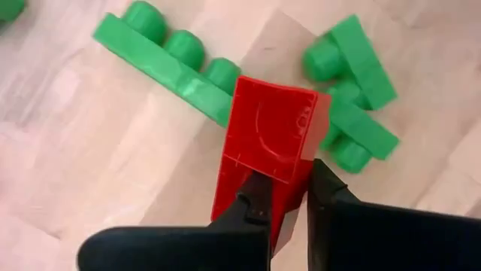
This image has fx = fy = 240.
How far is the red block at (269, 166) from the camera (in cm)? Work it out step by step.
Physical size ≈ 3.7 cm
Endpoints: (222, 156), (309, 175)
Apparent size = √((309 - 222)² + (175 - 156)²) = 89 px
Distance = focal length · physical size / apparent size = 240 · 3.7 / 89 = 10.0 cm
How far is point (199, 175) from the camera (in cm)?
20.2
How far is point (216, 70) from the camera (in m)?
0.16
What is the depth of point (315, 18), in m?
0.19
